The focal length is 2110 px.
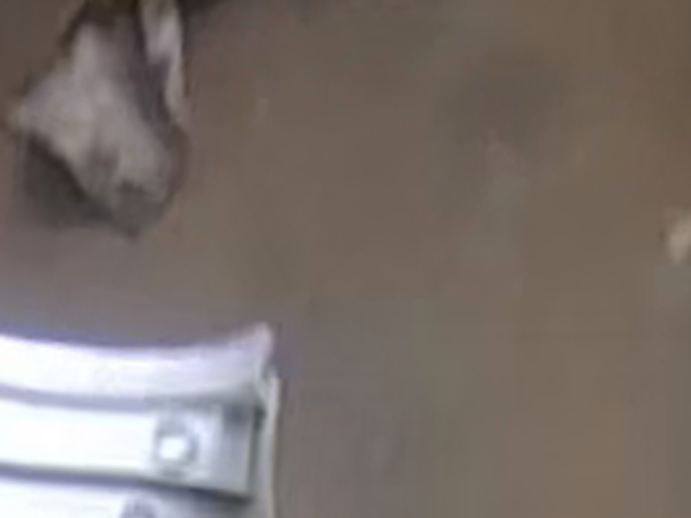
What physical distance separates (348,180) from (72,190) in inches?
4.36

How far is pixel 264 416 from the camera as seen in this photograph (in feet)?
1.44

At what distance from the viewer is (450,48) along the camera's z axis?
861 millimetres

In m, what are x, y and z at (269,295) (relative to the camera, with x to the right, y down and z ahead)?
(-0.030, 0.015, 0.843)

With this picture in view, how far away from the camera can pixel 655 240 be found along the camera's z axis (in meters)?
0.87

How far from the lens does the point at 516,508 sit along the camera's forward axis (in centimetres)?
85.8

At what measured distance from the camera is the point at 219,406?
0.44 metres

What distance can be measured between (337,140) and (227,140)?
0.146 feet

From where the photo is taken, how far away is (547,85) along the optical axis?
864 millimetres

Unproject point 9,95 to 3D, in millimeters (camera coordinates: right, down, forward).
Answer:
(-136, -66, 848)

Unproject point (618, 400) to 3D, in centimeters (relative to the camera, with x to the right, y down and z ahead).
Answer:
(10.9, 5.7, 86.3)

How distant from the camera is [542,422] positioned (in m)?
0.86

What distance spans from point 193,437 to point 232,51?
43.2 cm

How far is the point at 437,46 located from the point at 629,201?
99mm

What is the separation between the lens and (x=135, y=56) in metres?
0.84

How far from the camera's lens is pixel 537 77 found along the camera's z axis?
34.00 inches
